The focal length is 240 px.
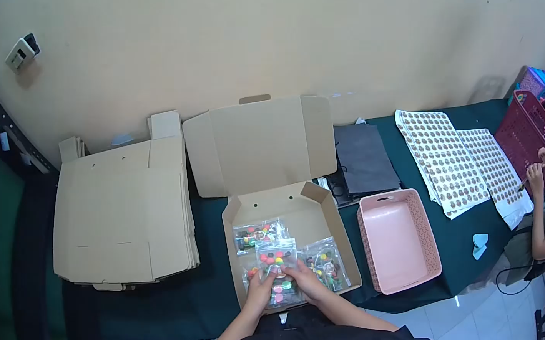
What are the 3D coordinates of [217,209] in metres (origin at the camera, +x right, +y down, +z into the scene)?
(-0.187, 0.134, 0.781)

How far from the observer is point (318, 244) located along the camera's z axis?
677mm

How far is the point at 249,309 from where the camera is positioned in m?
0.433

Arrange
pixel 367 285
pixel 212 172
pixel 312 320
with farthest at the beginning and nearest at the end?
pixel 212 172 > pixel 367 285 > pixel 312 320

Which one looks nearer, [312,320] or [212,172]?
[312,320]

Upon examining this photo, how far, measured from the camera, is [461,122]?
944mm

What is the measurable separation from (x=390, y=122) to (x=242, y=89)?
66.1cm

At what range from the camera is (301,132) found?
0.786 m

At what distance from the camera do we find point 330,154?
30.96 inches

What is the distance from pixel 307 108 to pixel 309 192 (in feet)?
0.909

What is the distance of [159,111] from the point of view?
0.667 metres

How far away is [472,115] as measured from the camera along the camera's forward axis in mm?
967

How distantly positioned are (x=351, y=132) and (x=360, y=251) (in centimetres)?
44.0

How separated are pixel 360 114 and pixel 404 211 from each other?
440 mm

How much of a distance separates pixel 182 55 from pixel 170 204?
0.462m

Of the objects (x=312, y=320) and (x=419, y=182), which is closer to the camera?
(x=312, y=320)

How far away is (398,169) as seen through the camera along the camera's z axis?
0.802 metres

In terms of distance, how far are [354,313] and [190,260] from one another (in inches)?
14.48

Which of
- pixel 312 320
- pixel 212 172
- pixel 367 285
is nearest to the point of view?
pixel 312 320

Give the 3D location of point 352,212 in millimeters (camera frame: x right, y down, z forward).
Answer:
(265, 148, 753)

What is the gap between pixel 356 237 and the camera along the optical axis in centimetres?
71.3

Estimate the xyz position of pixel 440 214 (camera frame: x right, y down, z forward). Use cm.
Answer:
(59.8, 17.5, 68.4)
